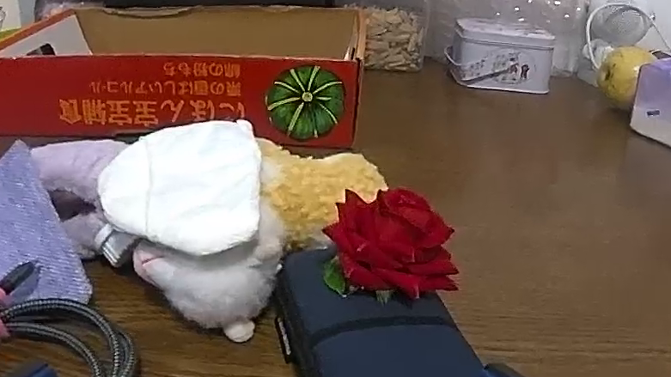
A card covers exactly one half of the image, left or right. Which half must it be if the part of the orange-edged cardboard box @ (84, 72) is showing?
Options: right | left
right
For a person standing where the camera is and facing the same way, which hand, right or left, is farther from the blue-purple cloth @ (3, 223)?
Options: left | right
right
